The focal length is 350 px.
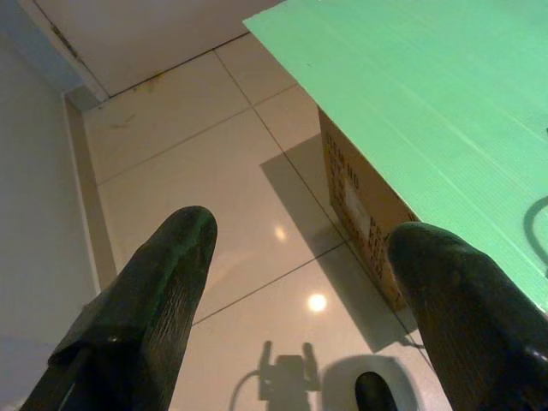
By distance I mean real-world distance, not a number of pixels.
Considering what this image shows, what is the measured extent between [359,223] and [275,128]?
0.433 m

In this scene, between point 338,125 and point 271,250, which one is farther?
point 271,250

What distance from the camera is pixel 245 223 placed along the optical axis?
87.2 centimetres

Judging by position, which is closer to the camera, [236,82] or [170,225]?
[170,225]

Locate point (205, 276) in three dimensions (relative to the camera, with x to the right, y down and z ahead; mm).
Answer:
(-20, 20, 98)

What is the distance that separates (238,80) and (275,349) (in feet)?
2.616

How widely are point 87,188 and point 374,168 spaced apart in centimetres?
89.3

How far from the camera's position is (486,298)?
62 mm

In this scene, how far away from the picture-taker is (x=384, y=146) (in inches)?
11.73

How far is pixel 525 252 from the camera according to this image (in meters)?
0.229

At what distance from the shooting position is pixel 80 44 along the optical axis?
100.7cm

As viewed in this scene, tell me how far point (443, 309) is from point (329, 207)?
0.786m

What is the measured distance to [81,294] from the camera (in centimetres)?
73.5

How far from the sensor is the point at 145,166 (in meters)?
1.001

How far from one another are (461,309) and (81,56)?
1.246m

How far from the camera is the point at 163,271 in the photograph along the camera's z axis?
0.218 feet

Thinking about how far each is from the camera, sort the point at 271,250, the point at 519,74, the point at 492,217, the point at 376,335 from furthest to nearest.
1. the point at 271,250
2. the point at 376,335
3. the point at 519,74
4. the point at 492,217

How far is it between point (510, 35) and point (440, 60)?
7.4cm

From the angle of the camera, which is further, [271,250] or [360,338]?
[271,250]

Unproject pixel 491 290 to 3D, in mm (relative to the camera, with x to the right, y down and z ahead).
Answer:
(40, 16, 63)

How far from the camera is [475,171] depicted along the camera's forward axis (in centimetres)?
26.8

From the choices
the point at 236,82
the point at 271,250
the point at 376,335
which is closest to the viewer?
the point at 376,335

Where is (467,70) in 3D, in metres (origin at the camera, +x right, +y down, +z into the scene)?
(0.184, -0.131, 0.325)
